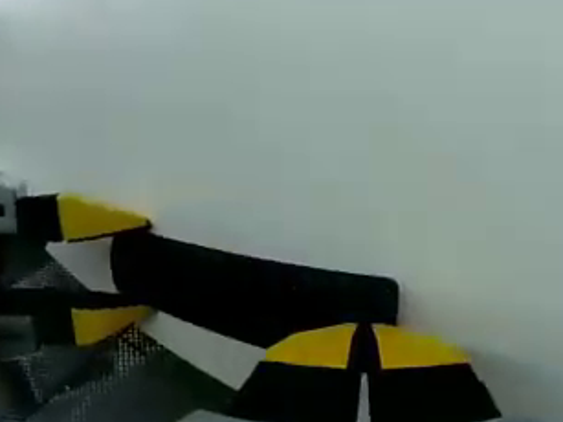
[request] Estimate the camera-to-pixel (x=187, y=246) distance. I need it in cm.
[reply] 18.8
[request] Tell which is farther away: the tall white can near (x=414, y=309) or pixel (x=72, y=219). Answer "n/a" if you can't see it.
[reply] n/a
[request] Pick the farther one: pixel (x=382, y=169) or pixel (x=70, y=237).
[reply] pixel (x=70, y=237)
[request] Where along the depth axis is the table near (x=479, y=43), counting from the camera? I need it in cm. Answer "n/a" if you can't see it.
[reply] 11.8
